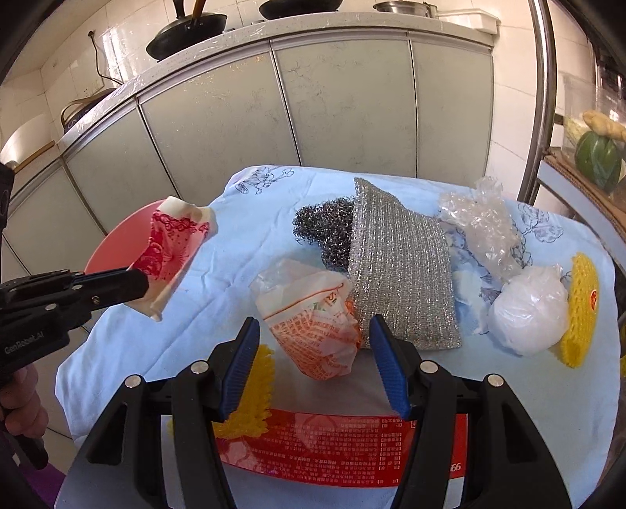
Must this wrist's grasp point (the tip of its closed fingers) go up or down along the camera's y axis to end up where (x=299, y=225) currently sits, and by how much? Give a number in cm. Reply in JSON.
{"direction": "up", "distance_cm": 6.5}

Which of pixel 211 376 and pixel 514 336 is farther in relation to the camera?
pixel 514 336

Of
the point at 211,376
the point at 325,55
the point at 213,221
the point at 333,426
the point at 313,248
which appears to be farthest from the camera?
the point at 325,55

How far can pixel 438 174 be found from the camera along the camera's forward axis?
0.775 meters

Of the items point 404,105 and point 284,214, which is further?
point 404,105

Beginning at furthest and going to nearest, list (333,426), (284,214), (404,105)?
(404,105), (284,214), (333,426)

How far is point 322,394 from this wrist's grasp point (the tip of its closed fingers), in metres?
0.047

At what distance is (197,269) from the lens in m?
0.232

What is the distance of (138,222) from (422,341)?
49.6cm

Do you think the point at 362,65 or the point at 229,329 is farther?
the point at 362,65

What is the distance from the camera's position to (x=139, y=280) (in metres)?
0.120

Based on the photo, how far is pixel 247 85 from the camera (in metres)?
0.485

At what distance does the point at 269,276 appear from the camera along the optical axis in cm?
11.8

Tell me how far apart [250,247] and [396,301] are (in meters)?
0.153

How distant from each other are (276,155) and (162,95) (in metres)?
0.386

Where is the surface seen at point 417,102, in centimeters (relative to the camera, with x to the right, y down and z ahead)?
(32.0, -48.2, 57.8)

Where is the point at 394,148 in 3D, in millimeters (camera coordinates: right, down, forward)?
(260, -355, 684)

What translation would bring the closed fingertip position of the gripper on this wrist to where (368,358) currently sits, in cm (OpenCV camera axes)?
(3.4, 2.8, 1.4)

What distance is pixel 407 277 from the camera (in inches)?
6.19

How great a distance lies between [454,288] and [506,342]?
0.063 metres

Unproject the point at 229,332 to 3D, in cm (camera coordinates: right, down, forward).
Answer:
(-6.6, 5.7, 17.6)

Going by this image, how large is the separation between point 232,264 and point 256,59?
55.3 cm

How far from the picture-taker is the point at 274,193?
0.980 ft

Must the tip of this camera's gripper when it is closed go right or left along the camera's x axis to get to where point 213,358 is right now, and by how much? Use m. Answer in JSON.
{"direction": "left", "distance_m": 0.040}

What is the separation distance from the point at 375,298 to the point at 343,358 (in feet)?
0.183

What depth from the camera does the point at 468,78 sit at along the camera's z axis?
51.0 cm

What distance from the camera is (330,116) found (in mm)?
588
